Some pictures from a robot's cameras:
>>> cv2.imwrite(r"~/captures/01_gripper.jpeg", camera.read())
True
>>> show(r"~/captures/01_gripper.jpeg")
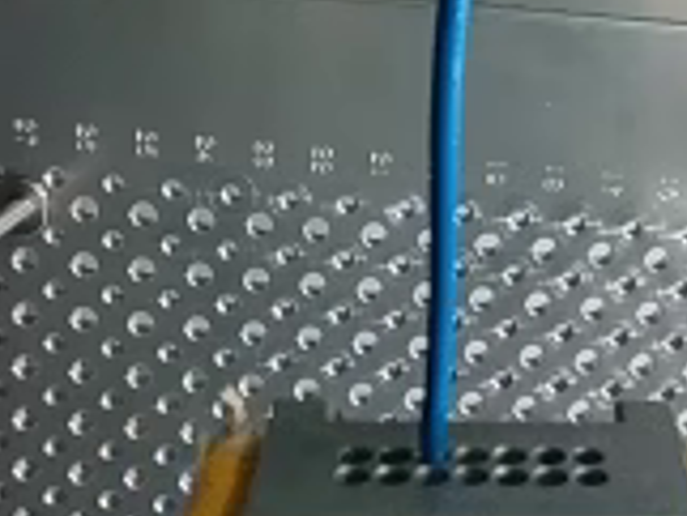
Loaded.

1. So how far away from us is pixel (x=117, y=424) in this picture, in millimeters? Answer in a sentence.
The estimated depth of pixel (x=117, y=424) from the camera is 474 millimeters.
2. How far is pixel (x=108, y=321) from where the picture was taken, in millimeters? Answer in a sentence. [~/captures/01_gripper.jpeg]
Measured from the camera, pixel (x=108, y=321) is 463 millimeters away.
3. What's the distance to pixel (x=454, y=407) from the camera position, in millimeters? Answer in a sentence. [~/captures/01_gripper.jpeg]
Seen from the camera, pixel (x=454, y=407) lies at a depth of 465 millimeters.
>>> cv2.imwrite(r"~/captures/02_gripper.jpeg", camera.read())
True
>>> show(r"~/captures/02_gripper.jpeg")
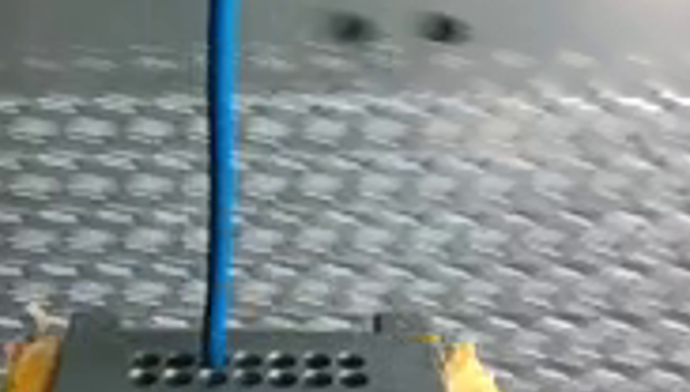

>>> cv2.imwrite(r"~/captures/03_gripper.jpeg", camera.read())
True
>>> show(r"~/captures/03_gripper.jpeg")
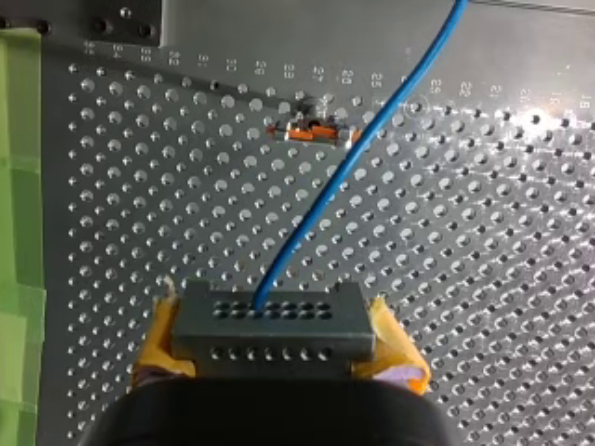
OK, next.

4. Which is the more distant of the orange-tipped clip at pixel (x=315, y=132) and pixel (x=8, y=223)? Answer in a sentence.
Ranking the orange-tipped clip at pixel (x=315, y=132) and pixel (x=8, y=223) by depth, the farther comes out as pixel (x=8, y=223).
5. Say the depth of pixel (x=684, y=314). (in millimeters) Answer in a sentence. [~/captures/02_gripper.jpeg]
The camera is separated from pixel (x=684, y=314) by 419 millimeters.
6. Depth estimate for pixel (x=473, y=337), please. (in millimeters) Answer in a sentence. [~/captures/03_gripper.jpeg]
Along the camera's viewing axis, pixel (x=473, y=337) is 437 millimeters out.
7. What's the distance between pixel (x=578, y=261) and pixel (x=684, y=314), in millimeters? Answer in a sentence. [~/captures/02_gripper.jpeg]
Pixel (x=578, y=261) and pixel (x=684, y=314) are 44 millimeters apart.
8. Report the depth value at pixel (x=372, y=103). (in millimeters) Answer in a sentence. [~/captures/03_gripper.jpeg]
Pixel (x=372, y=103) appears at a camera distance of 393 millimeters.
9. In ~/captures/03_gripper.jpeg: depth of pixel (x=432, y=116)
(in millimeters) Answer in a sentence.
From the lens, pixel (x=432, y=116) is about 395 millimeters away.
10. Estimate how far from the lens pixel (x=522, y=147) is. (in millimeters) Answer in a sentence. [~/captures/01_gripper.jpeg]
Along the camera's viewing axis, pixel (x=522, y=147) is 435 millimeters out.
